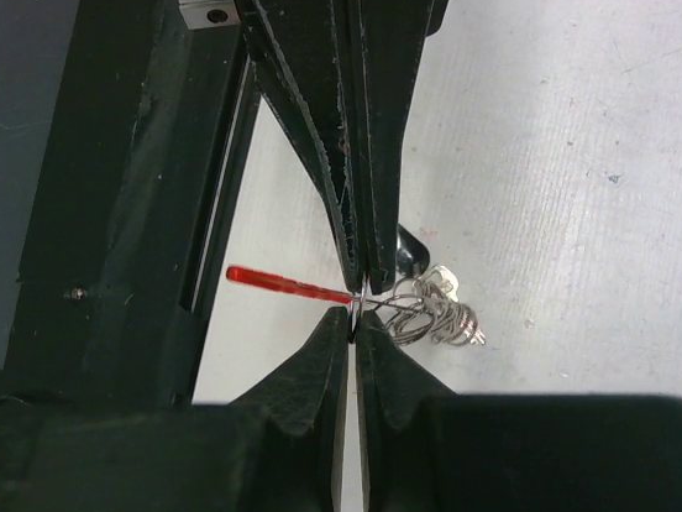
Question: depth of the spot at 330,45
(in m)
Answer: 0.099

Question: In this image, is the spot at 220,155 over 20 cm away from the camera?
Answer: Yes.

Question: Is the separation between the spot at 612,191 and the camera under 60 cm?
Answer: Yes.

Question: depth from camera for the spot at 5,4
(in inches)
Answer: 15.0

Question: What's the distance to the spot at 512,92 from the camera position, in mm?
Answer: 283

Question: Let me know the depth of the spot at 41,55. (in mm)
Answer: 370

